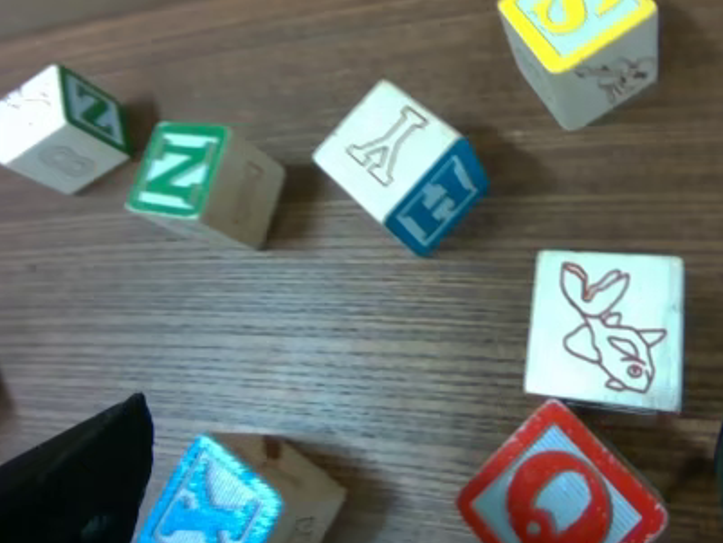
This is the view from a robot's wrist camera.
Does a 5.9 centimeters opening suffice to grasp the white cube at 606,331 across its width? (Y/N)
Y

